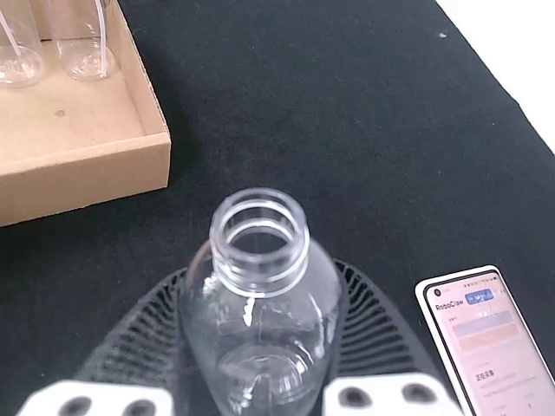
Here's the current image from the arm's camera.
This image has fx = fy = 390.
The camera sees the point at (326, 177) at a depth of 290 millimeters.
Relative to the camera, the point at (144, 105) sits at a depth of 246 millimeters.
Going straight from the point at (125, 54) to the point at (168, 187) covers 91 millimeters.
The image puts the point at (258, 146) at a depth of 288 millimeters.
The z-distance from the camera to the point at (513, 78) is 396 millimeters.
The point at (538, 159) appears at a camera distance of 348 millimeters.
